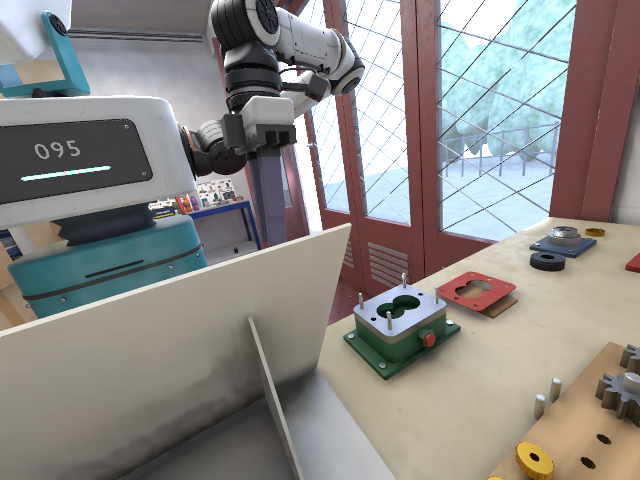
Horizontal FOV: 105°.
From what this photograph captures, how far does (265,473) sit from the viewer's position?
268 mm

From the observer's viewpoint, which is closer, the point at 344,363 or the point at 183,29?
the point at 344,363

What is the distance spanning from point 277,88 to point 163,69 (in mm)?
3342

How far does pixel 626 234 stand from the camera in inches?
25.25

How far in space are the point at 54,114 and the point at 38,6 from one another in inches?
6.71

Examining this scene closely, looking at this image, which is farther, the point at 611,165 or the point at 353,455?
the point at 611,165

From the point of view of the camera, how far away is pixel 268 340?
0.241 m

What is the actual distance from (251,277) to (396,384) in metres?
0.296

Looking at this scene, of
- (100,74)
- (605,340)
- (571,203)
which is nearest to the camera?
(605,340)

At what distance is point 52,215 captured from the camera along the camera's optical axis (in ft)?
1.203

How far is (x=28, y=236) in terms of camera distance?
8.089ft

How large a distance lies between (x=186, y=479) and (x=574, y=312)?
2.012ft

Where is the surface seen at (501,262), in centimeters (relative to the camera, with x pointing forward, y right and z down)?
(61.1, 44.8, 5.6)

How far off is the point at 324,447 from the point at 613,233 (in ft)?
2.947

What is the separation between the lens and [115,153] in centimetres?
38.6

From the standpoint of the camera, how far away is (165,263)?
461 millimetres

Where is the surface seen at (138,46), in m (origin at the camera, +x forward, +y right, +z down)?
(2.555, -1.875, -1.999)

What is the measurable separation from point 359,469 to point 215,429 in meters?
0.190

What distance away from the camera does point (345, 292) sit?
7.324 ft

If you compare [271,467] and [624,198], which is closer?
[271,467]

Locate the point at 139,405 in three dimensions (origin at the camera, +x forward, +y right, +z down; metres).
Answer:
(0.202, -0.147, 0.135)

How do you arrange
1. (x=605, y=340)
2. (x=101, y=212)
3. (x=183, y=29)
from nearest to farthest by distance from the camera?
(x=605, y=340)
(x=101, y=212)
(x=183, y=29)

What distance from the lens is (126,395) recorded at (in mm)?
183
